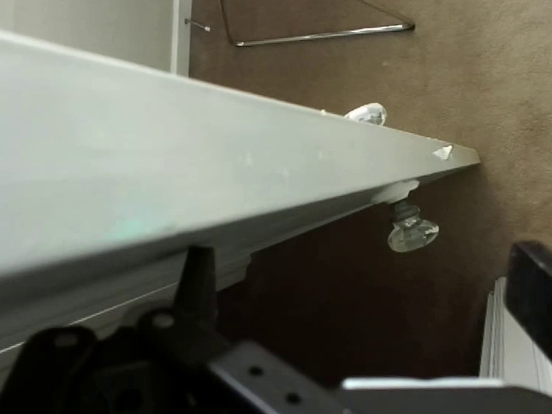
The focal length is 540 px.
Please identify which of the surface at (389, 99) and the surface at (463, 389) is nearest the camera.
=> I'd say the surface at (463, 389).
The surface at (158, 52) is how far from the surface at (227, 290)?
=> roughly 0.8 m
Say how far the surface at (389, 99) is from the surface at (388, 354).
=> Around 0.7 m, point to point.
Length of the straight line joining the surface at (456, 76) and the surface at (481, 284)?
=> I get 0.6 m.
1 m — is the surface at (481, 284) closer than that to the camera? (yes/no)
=> no
Quick one: the surface at (227, 290) or the surface at (158, 52), which is farther out from the camera?
=> The surface at (227, 290) sits farther back.
From the camera, how far is the surface at (456, 76)?
=> I'd say 1.5 m.
